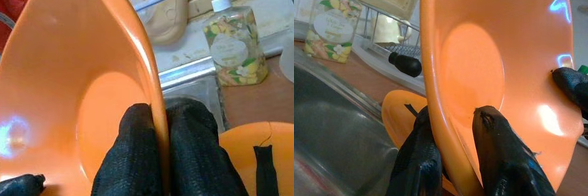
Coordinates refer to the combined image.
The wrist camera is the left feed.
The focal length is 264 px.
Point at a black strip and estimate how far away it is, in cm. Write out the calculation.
Location: (268, 184)
Opposite edges: (256, 190), (277, 186)
Span in the image = √((277 − 256)² + (190 − 186)²) = 21 px
True span ≈ 1.8 cm
Distance = focal length × true span / span in the image = 264 × 1.8 / 21 = 22.6 cm
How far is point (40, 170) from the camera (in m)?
0.225
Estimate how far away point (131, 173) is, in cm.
6.1
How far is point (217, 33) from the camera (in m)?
0.424
